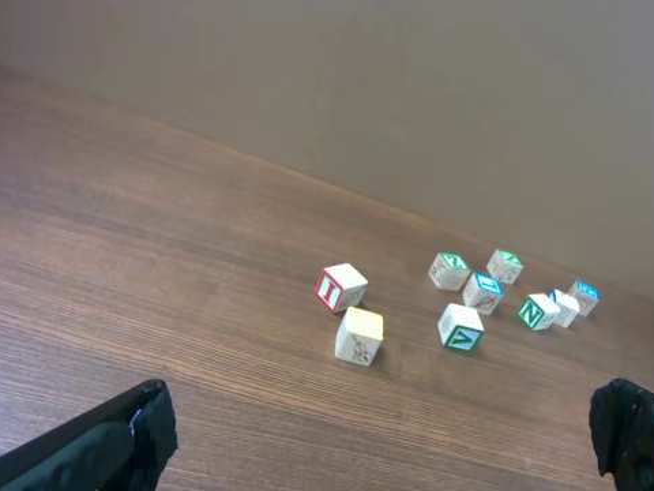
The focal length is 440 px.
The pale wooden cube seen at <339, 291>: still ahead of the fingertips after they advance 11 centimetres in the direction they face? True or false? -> true
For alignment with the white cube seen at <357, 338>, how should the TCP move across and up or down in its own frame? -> In the gripper's own frame, pointing the fingers straight at the white cube seen at <357, 338> calls for a shift of 2.5 centimetres to the left and 13.9 centimetres down.
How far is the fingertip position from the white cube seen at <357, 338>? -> 24.5 centimetres in a straight line.
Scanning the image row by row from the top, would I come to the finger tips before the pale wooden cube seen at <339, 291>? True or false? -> False.
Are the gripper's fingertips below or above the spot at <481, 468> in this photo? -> The gripper's fingertips appear above the spot at <481, 468> in the photo.
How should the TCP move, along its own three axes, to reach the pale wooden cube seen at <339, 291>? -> Move 4.3 centimetres to the left, 12.9 centimetres down and 25.2 centimetres forward.
